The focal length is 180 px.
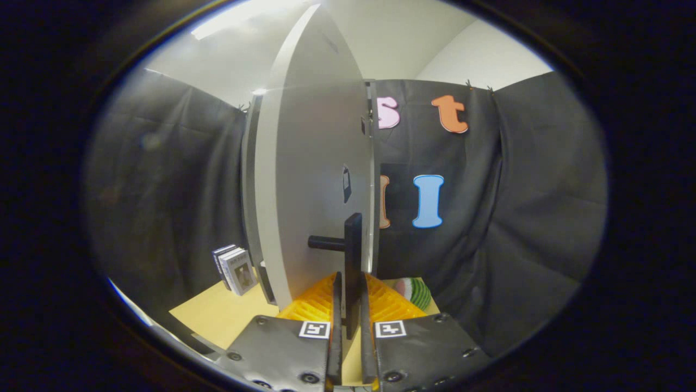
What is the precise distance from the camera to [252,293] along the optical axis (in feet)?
2.067

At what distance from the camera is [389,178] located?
108.5 cm

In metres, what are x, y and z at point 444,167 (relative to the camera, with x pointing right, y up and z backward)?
(0.572, 0.255, -0.988)

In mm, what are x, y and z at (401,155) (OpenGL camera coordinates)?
(300, 335, -1044)

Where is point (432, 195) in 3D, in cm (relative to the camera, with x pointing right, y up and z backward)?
(49.4, 5.7, -103.3)

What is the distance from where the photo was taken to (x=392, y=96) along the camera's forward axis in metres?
0.986

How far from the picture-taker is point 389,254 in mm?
1158

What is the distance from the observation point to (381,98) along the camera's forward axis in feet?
3.312

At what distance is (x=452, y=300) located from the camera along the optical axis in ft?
3.479

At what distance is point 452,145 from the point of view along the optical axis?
3.109 feet

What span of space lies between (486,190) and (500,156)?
30.6 centimetres

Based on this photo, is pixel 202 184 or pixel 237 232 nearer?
pixel 202 184

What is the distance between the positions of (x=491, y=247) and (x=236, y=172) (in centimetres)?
172.1

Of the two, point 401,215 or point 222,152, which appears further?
point 401,215

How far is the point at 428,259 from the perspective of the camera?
1103mm

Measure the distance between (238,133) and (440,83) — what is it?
139.9 cm

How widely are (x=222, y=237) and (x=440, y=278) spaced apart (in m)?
1.463

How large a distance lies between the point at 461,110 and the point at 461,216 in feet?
2.732

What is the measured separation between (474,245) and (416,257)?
450 millimetres

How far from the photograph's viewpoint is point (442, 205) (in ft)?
3.373
